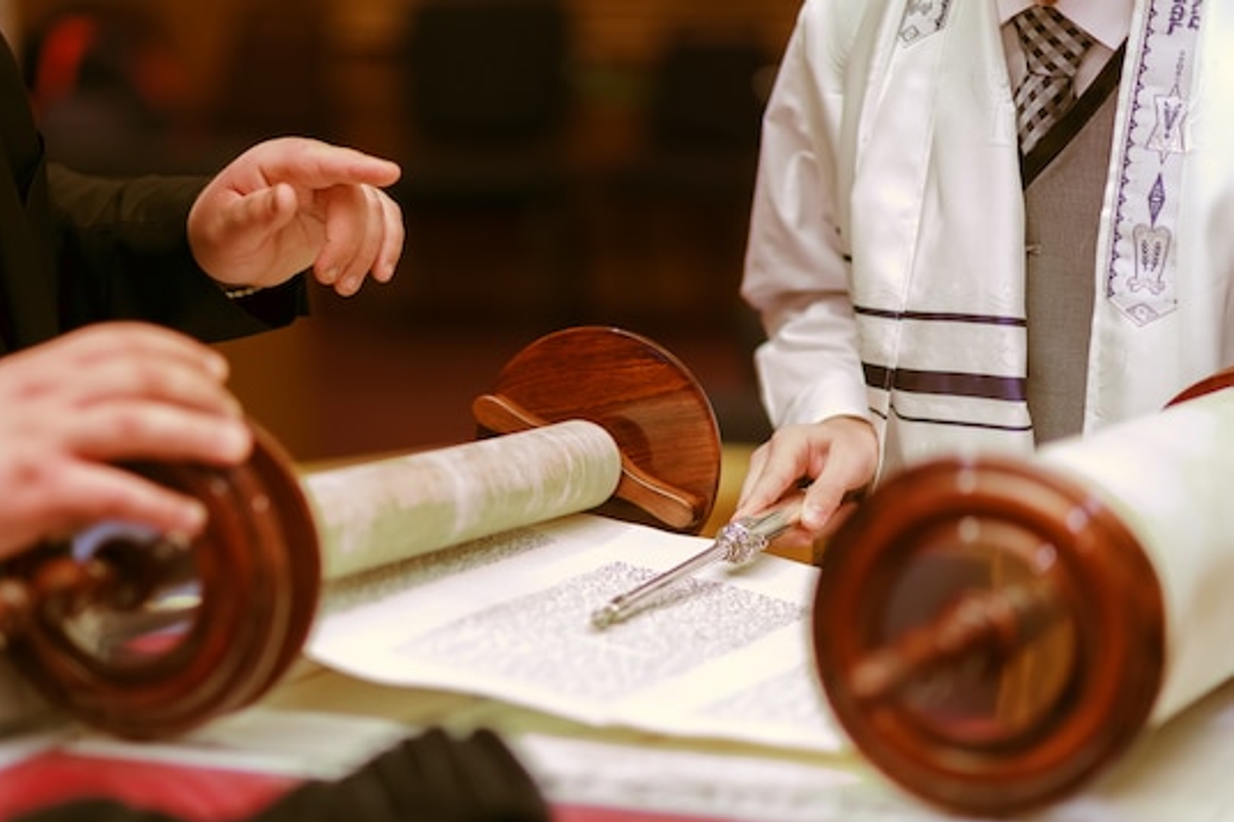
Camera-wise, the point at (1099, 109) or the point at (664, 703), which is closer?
Closer: the point at (664, 703)
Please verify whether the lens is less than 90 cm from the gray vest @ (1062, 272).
no
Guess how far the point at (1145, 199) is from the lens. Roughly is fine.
About 222 cm.
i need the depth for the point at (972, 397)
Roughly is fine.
It's roughly 234 cm from the lens.
